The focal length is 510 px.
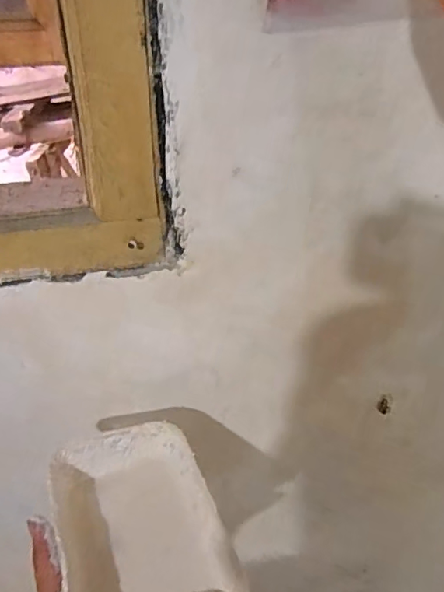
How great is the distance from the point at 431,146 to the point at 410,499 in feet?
1.648

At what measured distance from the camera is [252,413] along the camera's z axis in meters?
0.551

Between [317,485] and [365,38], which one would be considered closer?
[365,38]

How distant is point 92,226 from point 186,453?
210 mm

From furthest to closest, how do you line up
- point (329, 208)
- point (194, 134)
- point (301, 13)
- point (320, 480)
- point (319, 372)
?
point (320, 480), point (319, 372), point (329, 208), point (194, 134), point (301, 13)

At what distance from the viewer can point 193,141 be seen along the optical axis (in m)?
0.375

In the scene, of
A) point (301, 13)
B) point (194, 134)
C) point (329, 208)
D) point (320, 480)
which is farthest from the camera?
point (320, 480)

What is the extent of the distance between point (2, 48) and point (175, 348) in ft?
1.413

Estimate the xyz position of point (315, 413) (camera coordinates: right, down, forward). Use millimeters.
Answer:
(102, 128, 576)

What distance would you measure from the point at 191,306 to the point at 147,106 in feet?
0.597

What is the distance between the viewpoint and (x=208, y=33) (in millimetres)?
335

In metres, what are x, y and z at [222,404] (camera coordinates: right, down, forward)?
(-0.001, 0.112, 0.541)

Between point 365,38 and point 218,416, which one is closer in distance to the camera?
point 365,38

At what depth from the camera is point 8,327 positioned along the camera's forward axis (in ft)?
1.447

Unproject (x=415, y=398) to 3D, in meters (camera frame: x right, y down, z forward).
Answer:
(0.215, 0.114, 0.590)

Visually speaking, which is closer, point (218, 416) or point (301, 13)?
point (301, 13)

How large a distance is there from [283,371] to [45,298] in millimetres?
242

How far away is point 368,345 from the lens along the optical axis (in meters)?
0.526

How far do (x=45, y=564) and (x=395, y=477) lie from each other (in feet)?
1.556

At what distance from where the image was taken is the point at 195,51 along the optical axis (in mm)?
340

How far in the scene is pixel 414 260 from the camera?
0.474 metres

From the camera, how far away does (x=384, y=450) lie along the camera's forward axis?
2.101 ft

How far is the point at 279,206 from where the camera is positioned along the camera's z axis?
424mm
